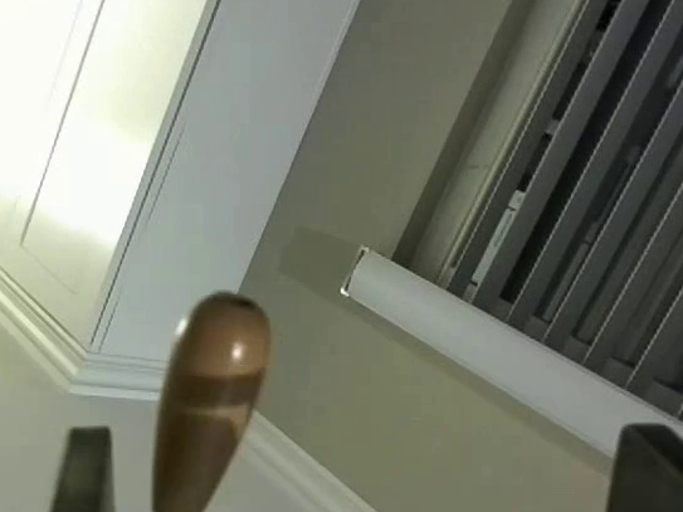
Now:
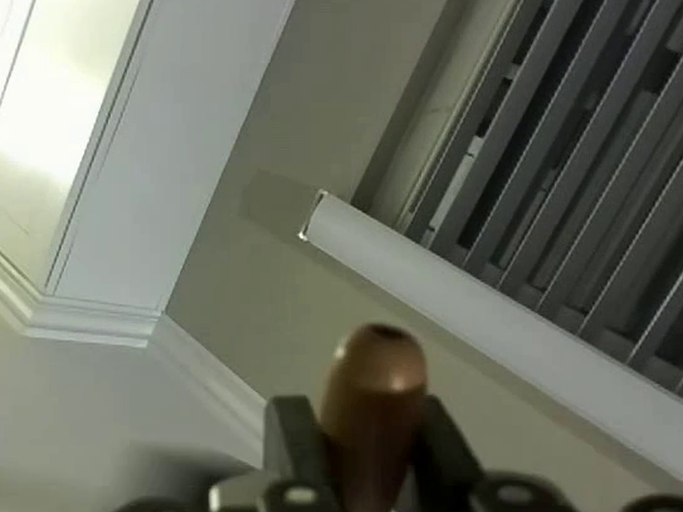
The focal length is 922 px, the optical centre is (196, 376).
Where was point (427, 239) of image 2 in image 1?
[469, 293]
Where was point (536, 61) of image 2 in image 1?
[576, 115]
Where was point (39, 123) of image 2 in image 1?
[84, 186]
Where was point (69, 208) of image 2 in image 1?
[114, 267]
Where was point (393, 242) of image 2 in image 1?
[435, 296]
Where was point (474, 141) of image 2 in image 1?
[515, 195]
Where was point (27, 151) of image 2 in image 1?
[72, 212]
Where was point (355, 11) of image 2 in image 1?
[392, 72]
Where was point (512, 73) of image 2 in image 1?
[552, 128]
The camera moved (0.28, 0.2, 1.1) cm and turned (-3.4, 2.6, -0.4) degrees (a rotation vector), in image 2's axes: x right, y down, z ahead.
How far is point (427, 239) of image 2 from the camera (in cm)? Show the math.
Match in image 1: (469, 293)
Lens distortion: small
Without the rotation = (469, 293) rotated by (3.4, -2.6, 0.4) degrees = (427, 241)
Disparity in y = 241 - 239 = 2 px, too small to triangulate
Depth: about 164.2 cm
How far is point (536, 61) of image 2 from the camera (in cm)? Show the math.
Match in image 1: (576, 115)
Lens distortion: small
Without the rotation = (576, 115) rotated by (3.4, -2.6, 0.4) degrees = (536, 63)
Disparity in y = 63 - 61 = 2 px, too small to triangulate
Depth: about 148.9 cm
